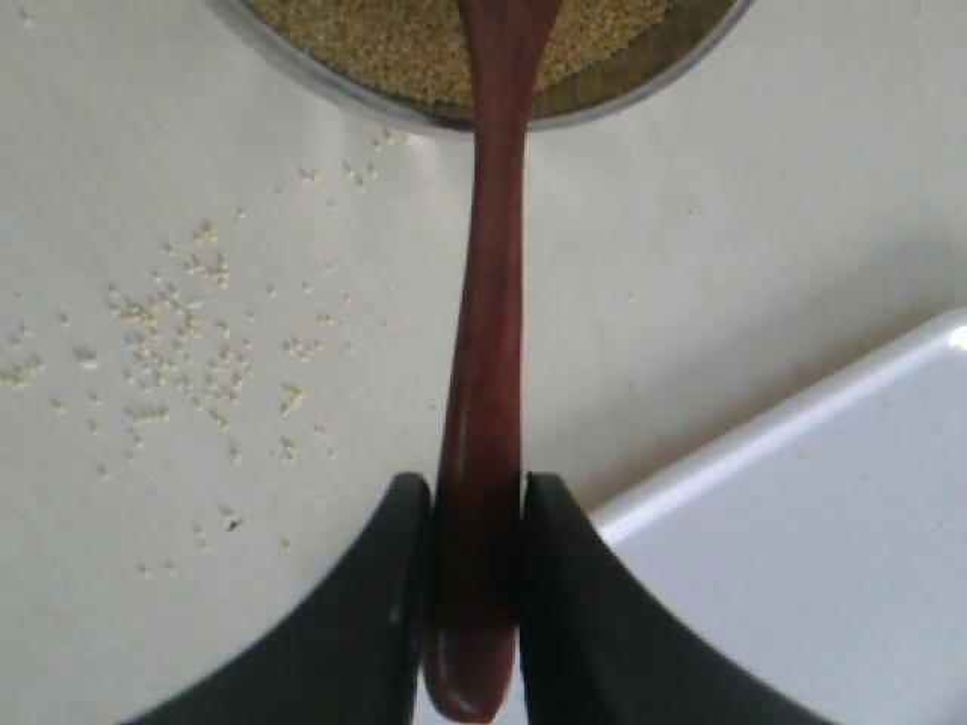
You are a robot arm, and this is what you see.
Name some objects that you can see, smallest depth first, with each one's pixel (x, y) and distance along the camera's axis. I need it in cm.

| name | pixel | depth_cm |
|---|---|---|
| metal bowl | [689, 29] | 16.1 |
| white tray | [819, 544] | 27.2 |

